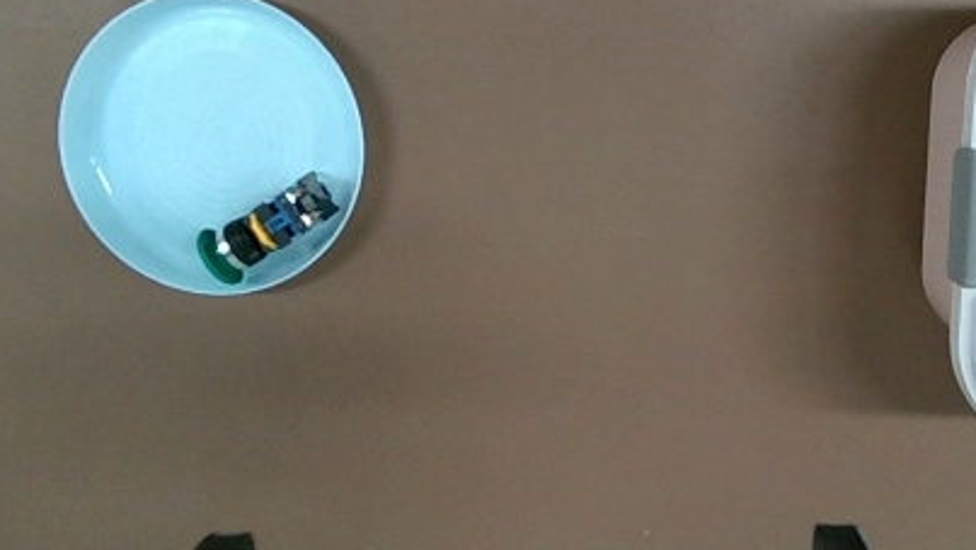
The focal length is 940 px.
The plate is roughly seven inches across.
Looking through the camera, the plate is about twenty-three inches away.
